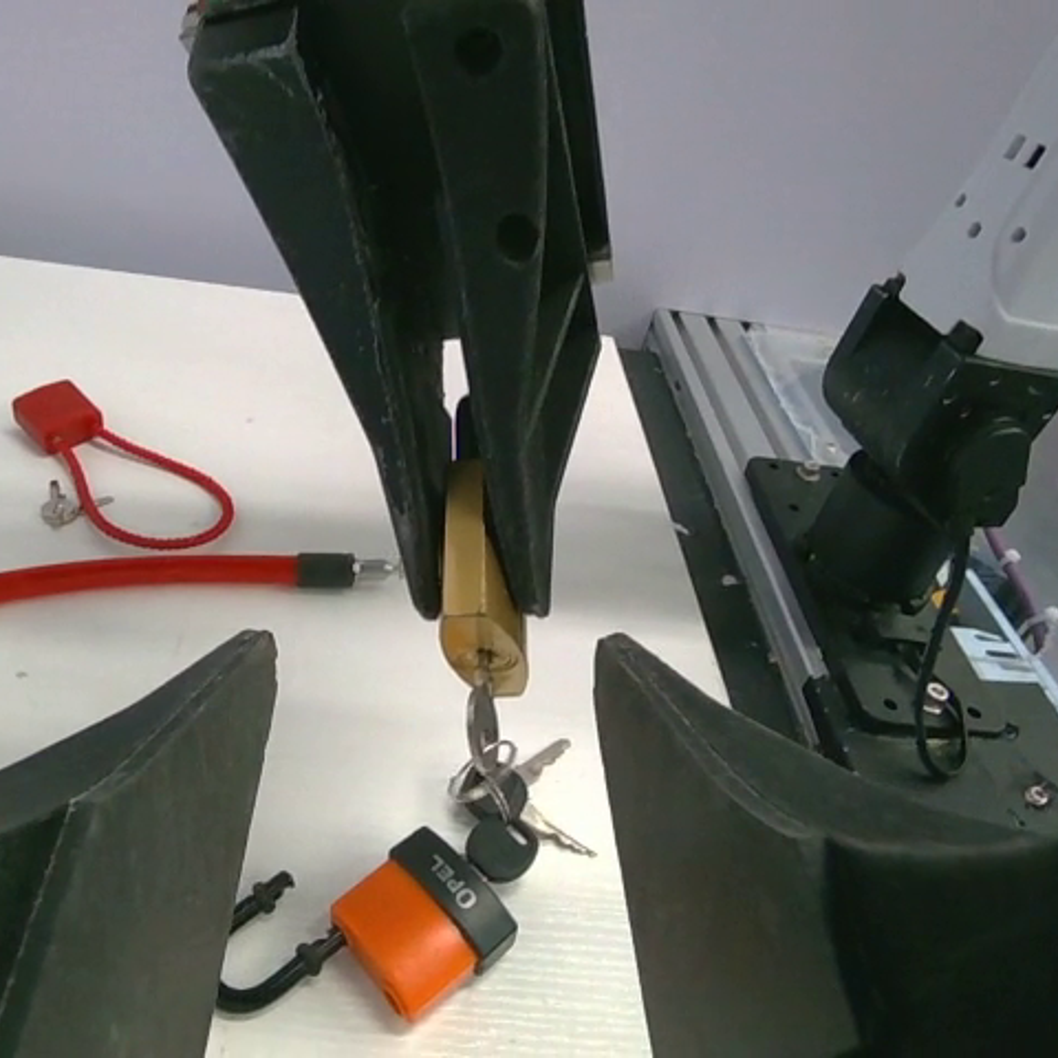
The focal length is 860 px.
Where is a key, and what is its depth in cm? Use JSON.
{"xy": [486, 715], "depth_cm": 18.2}
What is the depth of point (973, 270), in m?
0.333
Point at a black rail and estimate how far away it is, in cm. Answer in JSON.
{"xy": [695, 508], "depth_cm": 51.3}
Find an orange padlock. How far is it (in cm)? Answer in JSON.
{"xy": [422, 922], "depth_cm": 25.9}
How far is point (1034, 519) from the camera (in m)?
0.527
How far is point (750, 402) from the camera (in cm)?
58.7
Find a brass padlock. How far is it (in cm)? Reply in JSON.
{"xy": [481, 591], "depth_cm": 17.1}
